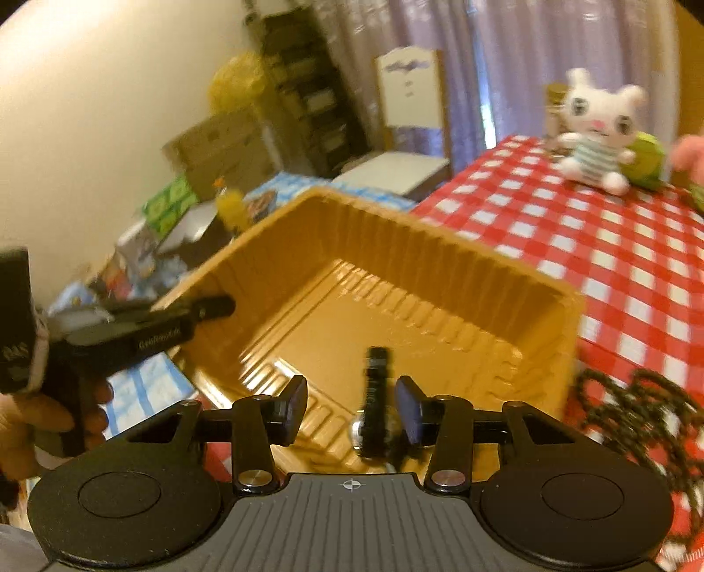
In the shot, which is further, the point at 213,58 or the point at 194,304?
the point at 213,58

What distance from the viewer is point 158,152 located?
1408 mm

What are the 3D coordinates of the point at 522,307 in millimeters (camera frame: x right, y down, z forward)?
(134, 3, 236)

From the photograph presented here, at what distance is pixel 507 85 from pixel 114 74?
6.375 feet

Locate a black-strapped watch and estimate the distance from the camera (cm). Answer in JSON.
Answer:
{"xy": [376, 387], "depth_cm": 20.2}

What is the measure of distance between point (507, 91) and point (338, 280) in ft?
4.761

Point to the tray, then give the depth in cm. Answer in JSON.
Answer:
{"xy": [396, 281], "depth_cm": 30.7}

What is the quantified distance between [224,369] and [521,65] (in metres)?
1.574

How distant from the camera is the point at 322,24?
1.554 metres

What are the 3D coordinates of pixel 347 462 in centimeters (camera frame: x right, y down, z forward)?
(-0.3, 10.9, 20.9)

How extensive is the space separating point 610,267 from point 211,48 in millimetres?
2053

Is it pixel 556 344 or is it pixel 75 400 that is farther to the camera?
pixel 556 344

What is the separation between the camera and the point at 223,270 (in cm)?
25.4

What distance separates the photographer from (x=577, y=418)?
19.3cm

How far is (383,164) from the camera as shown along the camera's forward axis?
4.684 ft

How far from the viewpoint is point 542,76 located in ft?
3.193

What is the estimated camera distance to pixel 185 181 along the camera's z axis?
1.225 meters

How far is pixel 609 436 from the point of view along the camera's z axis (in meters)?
0.170

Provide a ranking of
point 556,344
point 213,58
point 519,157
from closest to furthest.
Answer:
point 556,344 → point 519,157 → point 213,58

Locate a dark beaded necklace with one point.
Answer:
[629,409]
